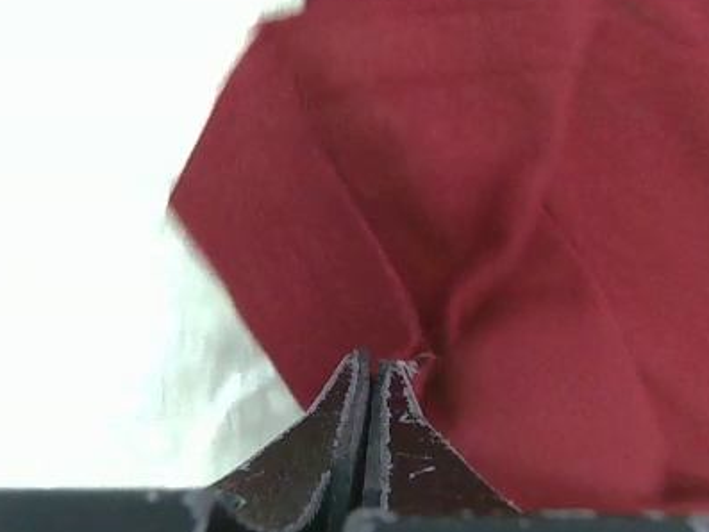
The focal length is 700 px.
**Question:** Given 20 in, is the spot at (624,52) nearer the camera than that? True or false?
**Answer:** True

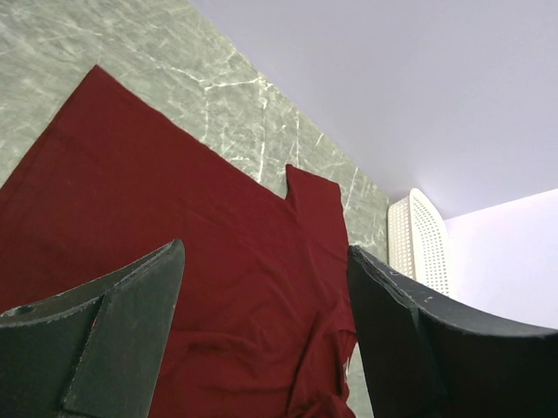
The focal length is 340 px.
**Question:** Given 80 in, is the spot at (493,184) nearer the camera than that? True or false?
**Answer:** True

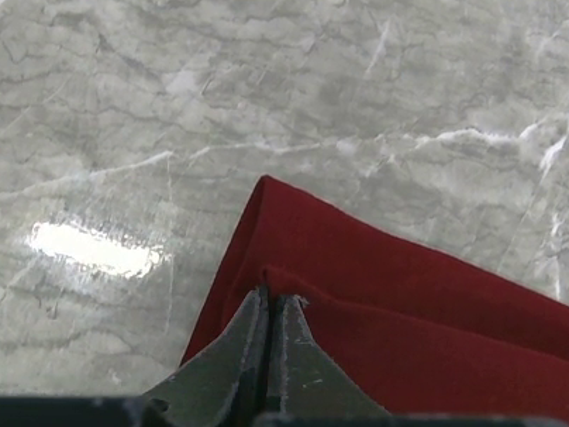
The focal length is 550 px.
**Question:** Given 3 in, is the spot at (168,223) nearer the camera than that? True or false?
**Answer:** False

